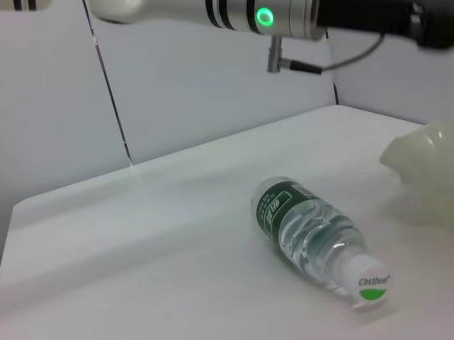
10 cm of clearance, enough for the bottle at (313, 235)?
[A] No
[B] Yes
B
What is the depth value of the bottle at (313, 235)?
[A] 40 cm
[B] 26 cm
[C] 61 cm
A
